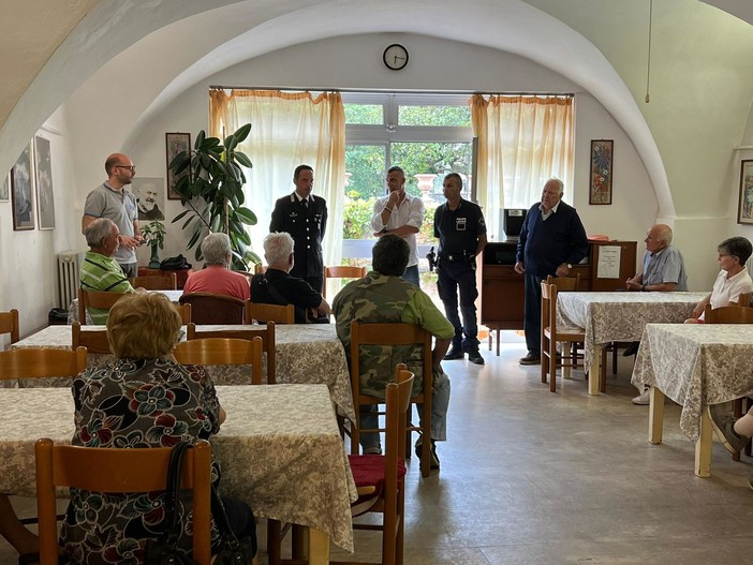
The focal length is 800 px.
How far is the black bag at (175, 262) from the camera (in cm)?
765.2
